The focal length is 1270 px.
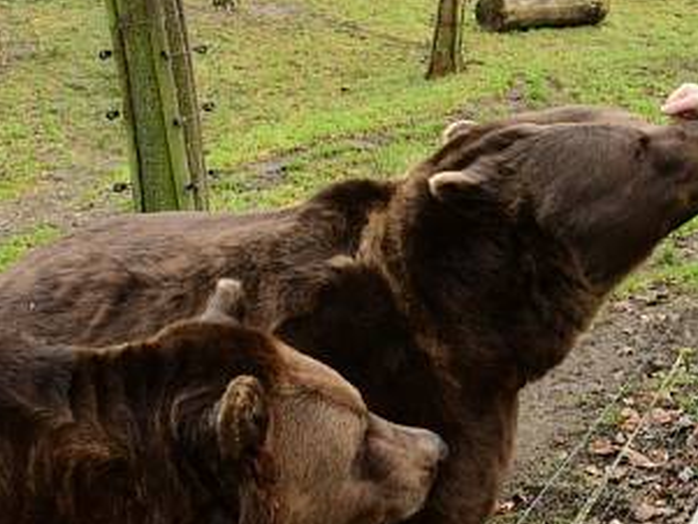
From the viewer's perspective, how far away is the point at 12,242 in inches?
434

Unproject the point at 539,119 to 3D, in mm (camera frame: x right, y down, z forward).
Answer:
(748, -561, 4957)

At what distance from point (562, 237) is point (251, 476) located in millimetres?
1648

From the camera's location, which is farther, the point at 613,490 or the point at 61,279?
the point at 613,490

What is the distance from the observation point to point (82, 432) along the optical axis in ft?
11.9

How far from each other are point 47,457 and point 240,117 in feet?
40.8

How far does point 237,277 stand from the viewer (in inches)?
184

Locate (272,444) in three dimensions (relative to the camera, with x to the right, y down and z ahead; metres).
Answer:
(-0.21, 0.52, 3.68)

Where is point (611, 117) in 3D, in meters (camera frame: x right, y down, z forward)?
(1.01, -0.56, 4.85)

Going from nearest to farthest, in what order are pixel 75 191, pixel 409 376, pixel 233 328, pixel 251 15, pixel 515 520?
1. pixel 233 328
2. pixel 409 376
3. pixel 515 520
4. pixel 75 191
5. pixel 251 15

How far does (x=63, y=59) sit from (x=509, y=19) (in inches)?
270

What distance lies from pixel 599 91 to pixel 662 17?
780 centimetres

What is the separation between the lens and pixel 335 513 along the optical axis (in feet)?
12.9

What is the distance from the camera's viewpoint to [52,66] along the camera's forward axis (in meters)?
18.8

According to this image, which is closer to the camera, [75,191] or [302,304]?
[302,304]

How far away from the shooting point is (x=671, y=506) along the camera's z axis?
581 centimetres

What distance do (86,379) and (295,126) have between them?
35.6 feet

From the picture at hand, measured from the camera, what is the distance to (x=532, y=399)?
23.7 ft

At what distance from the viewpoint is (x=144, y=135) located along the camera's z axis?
23.5 ft

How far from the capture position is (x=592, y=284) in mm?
4762

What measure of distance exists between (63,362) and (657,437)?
3749 millimetres

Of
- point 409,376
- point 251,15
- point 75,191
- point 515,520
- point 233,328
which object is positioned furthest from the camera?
point 251,15

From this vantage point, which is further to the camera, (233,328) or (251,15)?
(251,15)
